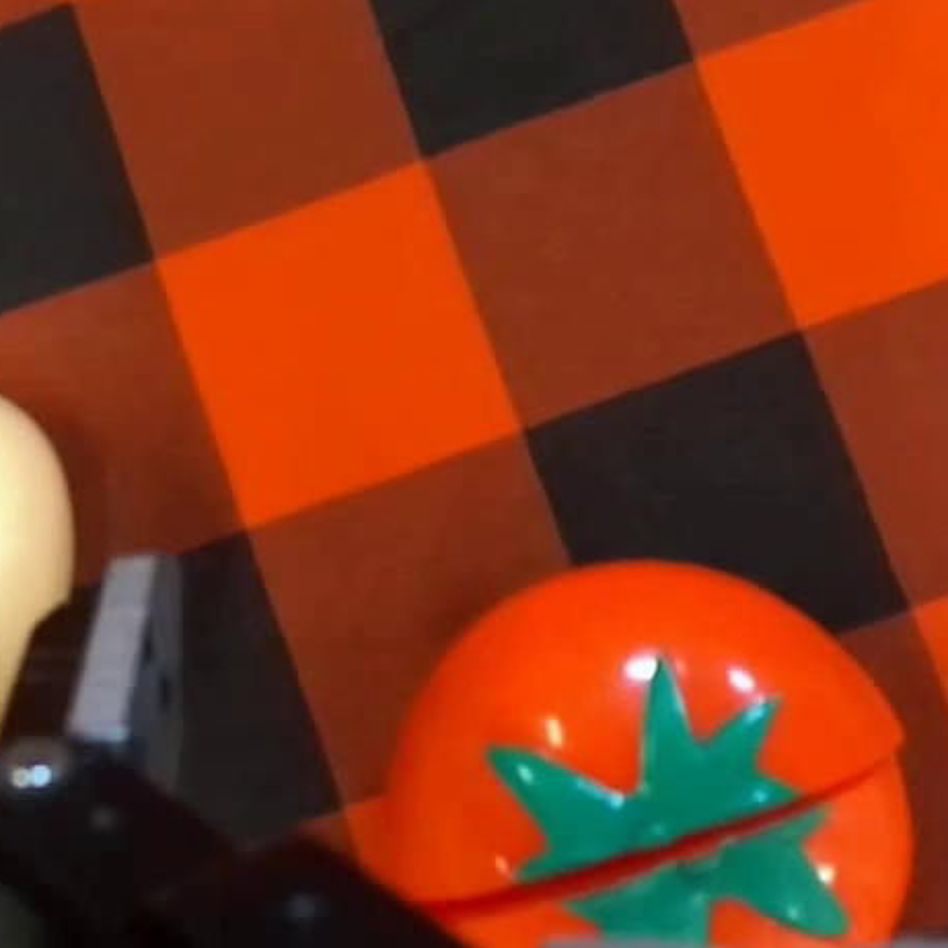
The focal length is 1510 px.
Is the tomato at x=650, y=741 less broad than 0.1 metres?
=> yes
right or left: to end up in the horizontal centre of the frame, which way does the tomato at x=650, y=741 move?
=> left
